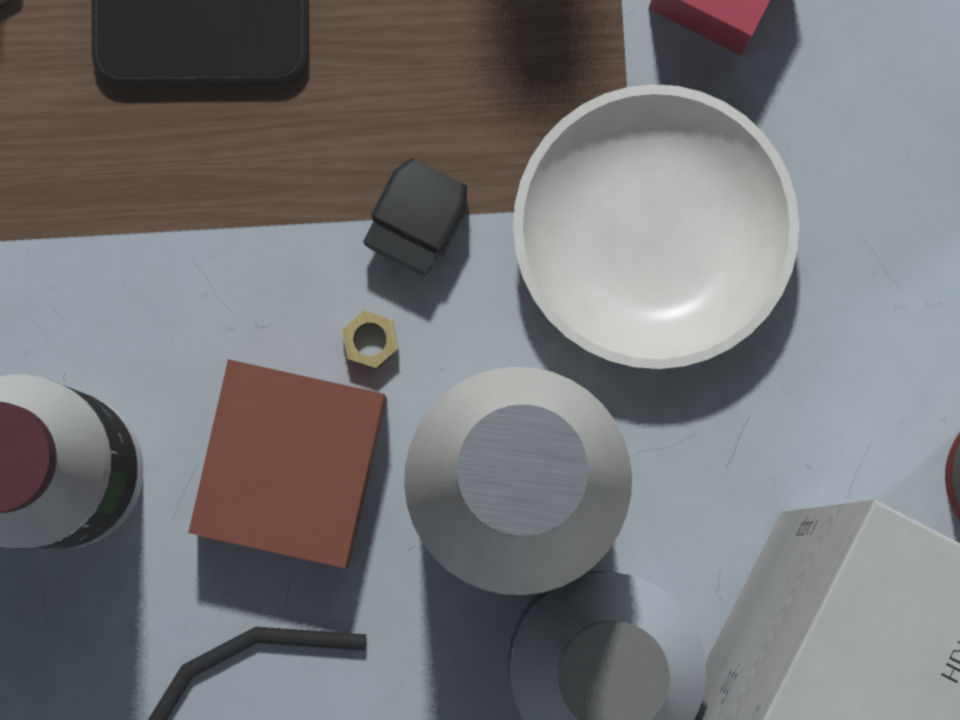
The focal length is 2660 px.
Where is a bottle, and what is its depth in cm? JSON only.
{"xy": [518, 480], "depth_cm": 60.5}
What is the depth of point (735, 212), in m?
0.837
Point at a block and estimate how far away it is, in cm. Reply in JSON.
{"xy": [288, 464], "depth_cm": 81.1}
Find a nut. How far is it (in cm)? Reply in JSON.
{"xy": [362, 322], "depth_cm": 83.1}
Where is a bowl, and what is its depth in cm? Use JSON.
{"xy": [656, 226], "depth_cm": 83.7}
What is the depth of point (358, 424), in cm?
81.2
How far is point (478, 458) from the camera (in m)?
0.605
